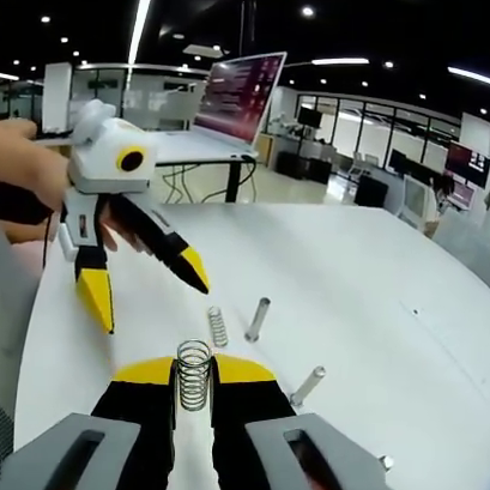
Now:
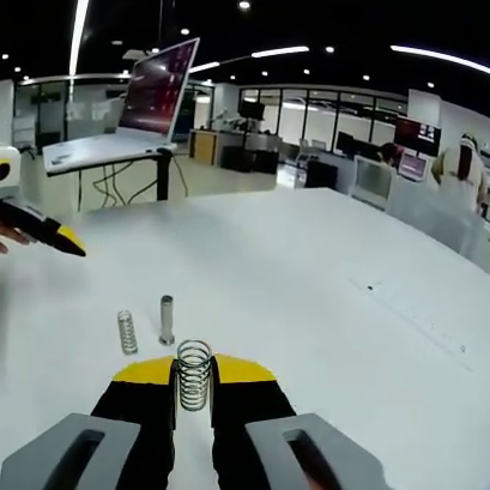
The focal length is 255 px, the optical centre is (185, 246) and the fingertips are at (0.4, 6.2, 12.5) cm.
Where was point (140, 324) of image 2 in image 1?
[229, 320]
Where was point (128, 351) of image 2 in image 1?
[218, 344]
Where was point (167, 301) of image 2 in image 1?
[265, 303]
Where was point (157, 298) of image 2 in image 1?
[255, 300]
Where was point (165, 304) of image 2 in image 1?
[263, 306]
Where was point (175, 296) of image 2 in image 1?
[271, 299]
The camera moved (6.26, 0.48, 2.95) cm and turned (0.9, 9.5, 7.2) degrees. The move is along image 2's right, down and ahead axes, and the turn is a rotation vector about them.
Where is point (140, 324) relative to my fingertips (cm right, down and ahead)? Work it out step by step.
In image 1: (229, 320)
Lens distortion: small
Without the rotation = (229, 320) rotated by (-0.9, -9.5, -7.2) degrees = (196, 320)
Parallax in x = 196 - 140 = 56 px
Pixels from centre = 196 - 185 = 11 px
Depth = (focal length * move right - pixels from centre * move ahead) / parallax = (255 * 6.26 - 11 * 2.95) / 56 = (1596.3 - 32.45) / 56 = 1563.85 / 56 = 27.9 cm
Right of the camera: about -5.1 cm
Down from the camera: about 8.9 cm
Offset = (right, down, depth) - fingertips = (-5.1, 8.9, 27.9) - (0.4, 6.2, 12.5) = (-5.5, 2.7, 15.4) cm
Is that point where the fingertips would close? no
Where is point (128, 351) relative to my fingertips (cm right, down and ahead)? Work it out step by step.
In image 1: (218, 344)
Lens distortion: too large to triangulate
Depth by eye: about 23.2 cm
Right of the camera: about -5.6 cm
Down from the camera: about 10.4 cm
Offset = (right, down, depth) - fingertips = (-5.6, 10.4, 23.2) - (0.4, 6.2, 12.5) = (-6.0, 4.2, 10.7) cm
Is that point where the fingertips would close? no
